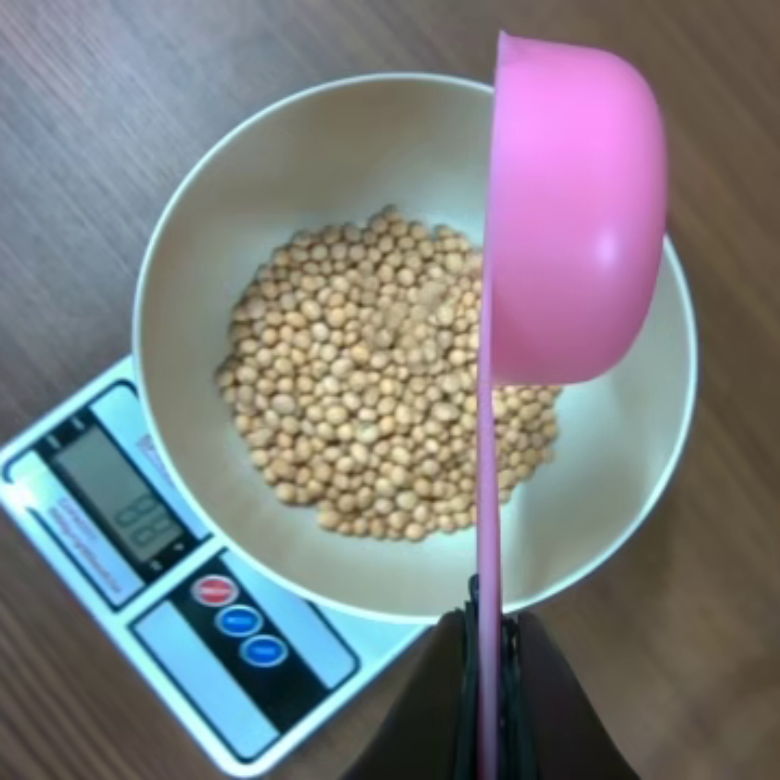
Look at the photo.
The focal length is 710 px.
**If the camera pans left, will the display drift toward the middle of the frame? Answer in JSON.**
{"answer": "yes"}

**Suppose the robot wants the display dead centre in its view. Should it rotate the camera right or left? Answer in JSON.**
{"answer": "left"}

